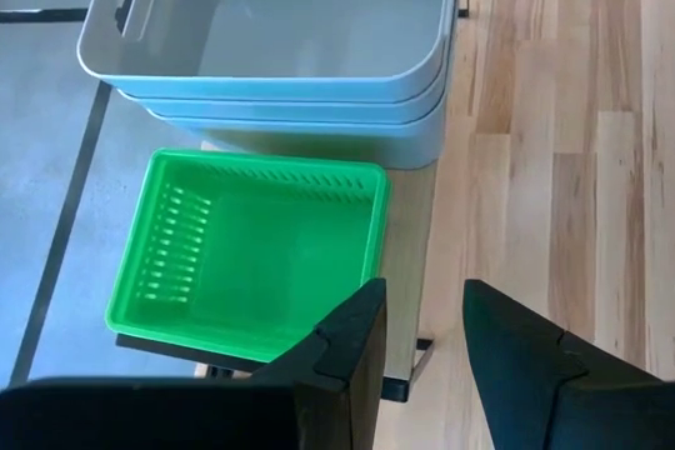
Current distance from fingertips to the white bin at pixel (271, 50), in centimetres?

Estimated at 25.2 cm.

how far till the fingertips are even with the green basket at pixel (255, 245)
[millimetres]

Approximately 179 mm.

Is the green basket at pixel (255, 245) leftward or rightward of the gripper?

Left!

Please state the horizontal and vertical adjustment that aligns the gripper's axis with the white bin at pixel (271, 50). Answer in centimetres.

Move 10.0 cm left and 7.7 cm up.

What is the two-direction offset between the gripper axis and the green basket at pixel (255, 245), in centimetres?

Move 11.4 cm left and 5.8 cm down.

